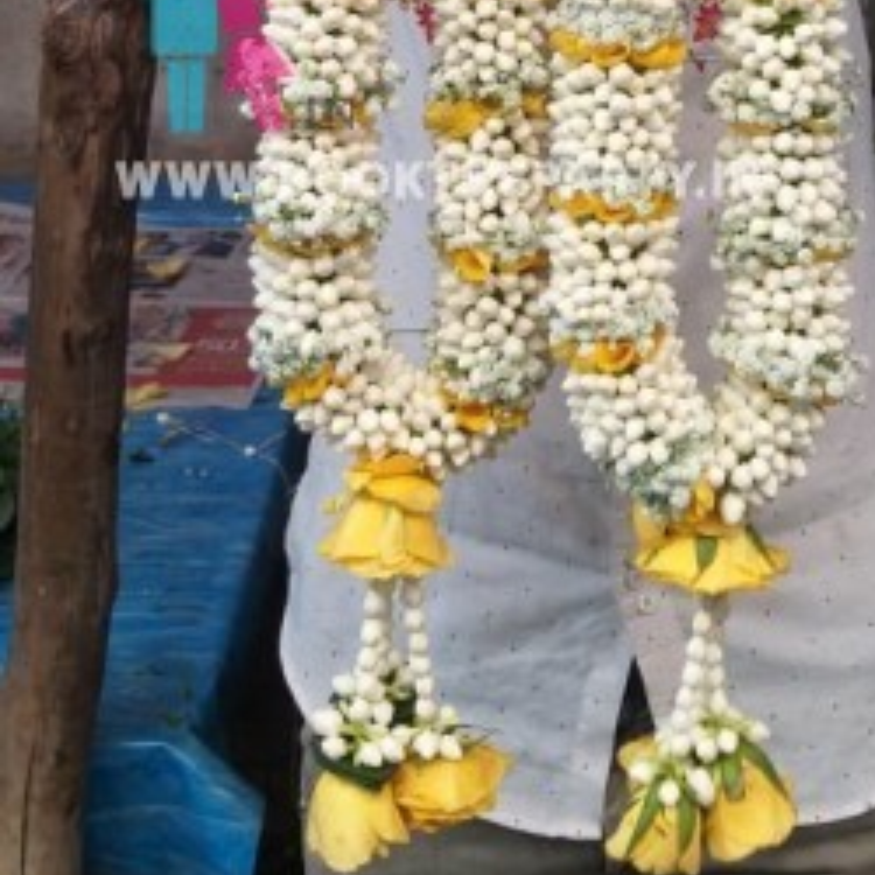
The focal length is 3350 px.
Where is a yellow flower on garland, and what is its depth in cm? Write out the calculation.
Location: (705, 551)
Edge pixels: (638, 533), (785, 568)
Span in pixels = sqrt((785 - 638)^2 + (568 - 533)^2) = 151 px
Real span: about 6.4 cm
Distance = focal length * real span / span in pixels = 3350 * 6.4 / 151 = 142.0 cm
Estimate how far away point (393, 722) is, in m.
1.426
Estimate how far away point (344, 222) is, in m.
1.414
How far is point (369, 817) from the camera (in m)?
1.410
